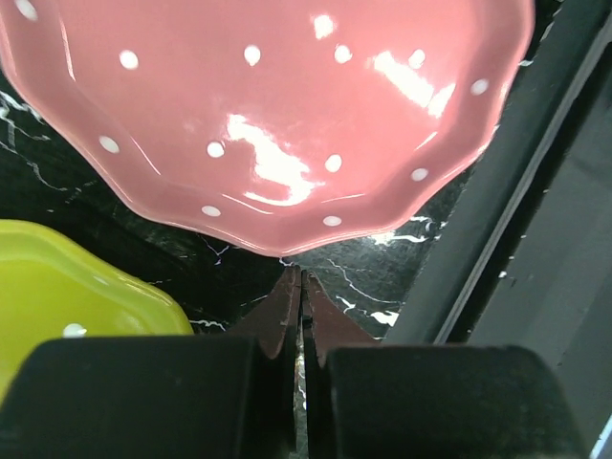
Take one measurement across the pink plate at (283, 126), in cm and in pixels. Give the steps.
Physical size ≈ 16.2 cm
Edge pixels: (54, 127), (493, 127)
Size in the image = 493 − 54 = 439 px
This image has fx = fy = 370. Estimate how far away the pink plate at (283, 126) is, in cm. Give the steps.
Distance = focal length × physical size / size in the image = 370 × 16.2 / 439 = 13.7 cm
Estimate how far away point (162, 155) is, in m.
0.139
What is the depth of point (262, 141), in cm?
14.8
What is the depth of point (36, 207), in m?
0.141
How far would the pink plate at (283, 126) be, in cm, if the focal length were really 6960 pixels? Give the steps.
Distance = focal length × physical size / size in the image = 6960 × 16.2 / 439 = 256.8 cm
